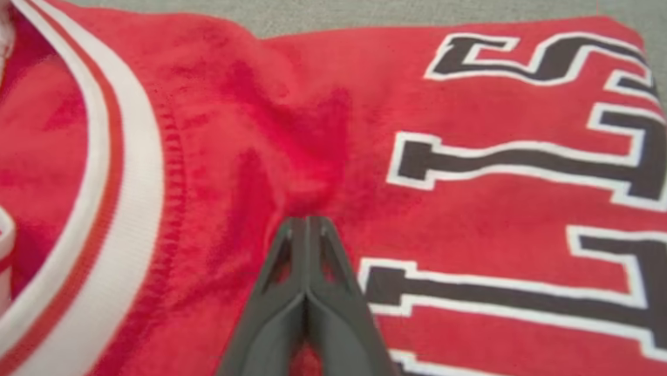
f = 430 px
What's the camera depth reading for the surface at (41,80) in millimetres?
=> 130
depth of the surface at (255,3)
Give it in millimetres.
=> 197
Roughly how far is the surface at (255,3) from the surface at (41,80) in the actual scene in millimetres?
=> 102
